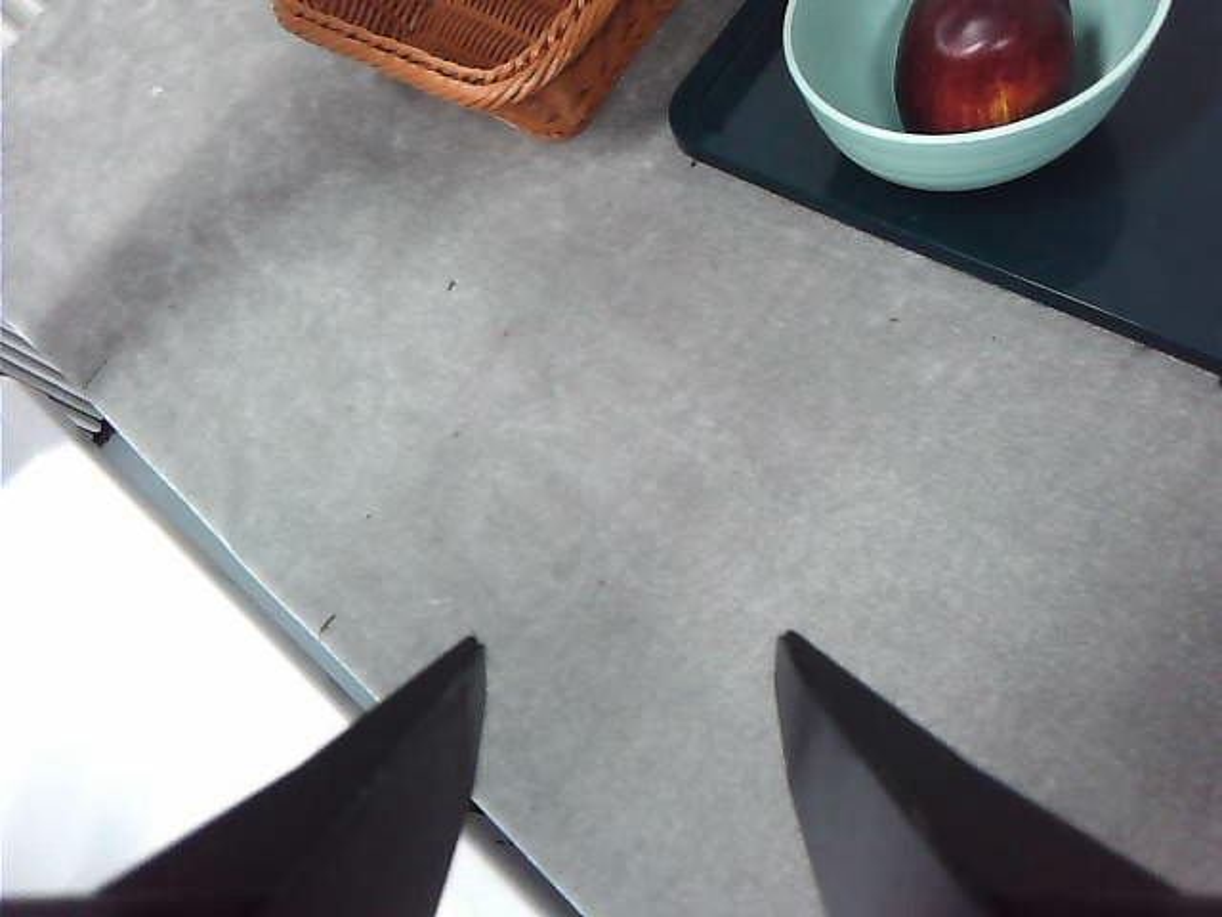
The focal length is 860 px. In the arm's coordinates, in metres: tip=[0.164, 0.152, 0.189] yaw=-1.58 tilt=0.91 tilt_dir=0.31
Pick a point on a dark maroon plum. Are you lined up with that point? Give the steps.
Dark maroon plum: at (986, 62)
Going straight down, the gripper lands at: (832, 789)
Offset right in the image ≈ 0.081 m
Offset up in the image ≈ 0.212 m
Image right, in the arm's axes = (cos(yaw), sin(yaw)) = (cos(-1.58), sin(-1.58)) = (-0.009, -1.000)
Image up, in the arm's axes = (-sin(yaw), cos(yaw)) = (1.000, -0.009)
Move = offset right × image right + offset up × image up = 0.081 × (-0.009, -1.000) + 0.212 × (1.000, -0.009) = (0.211, -0.083) m
Target = tip + move = (0.164, 0.152) + (0.211, -0.083) = (0.375, 0.069) m
Length of the move = √(0.211² + (-0.083)²) = 0.227 m
Lined up (within 0.02 m)? 0.227 ≥ 0.02, so no
